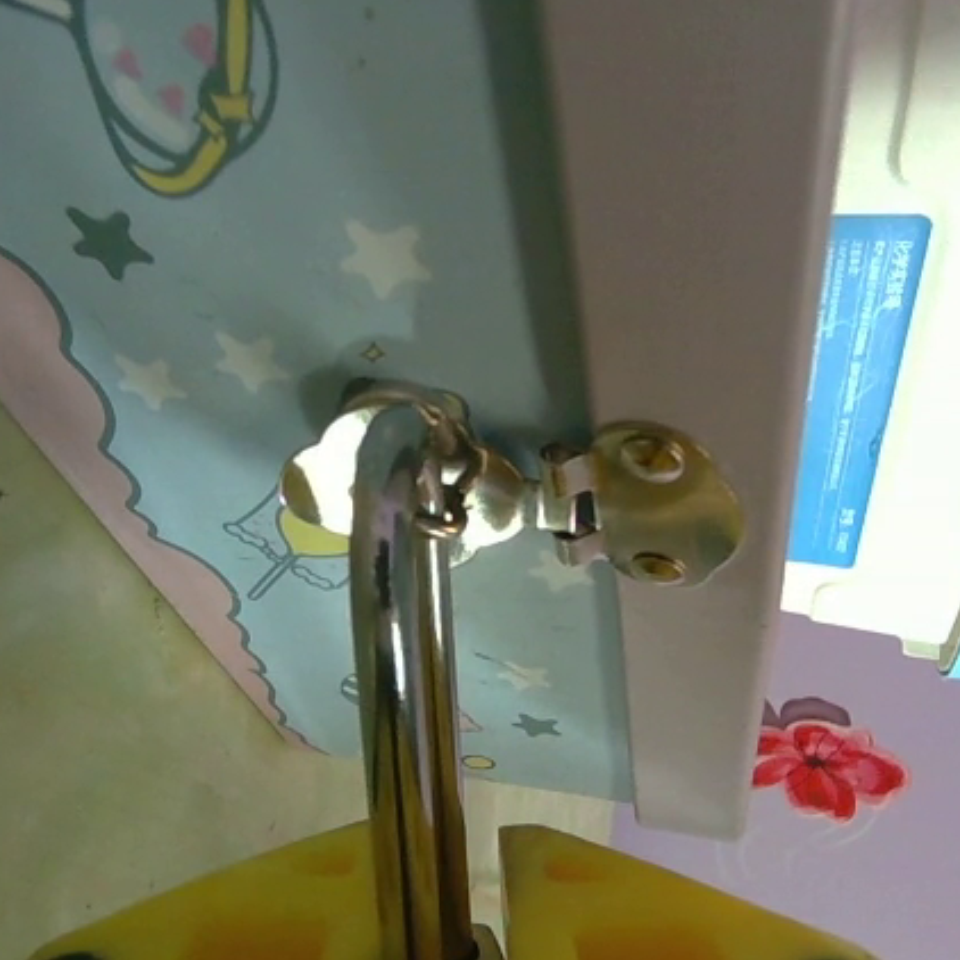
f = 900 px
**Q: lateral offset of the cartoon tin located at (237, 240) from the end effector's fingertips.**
It comes to 15 millimeters left.

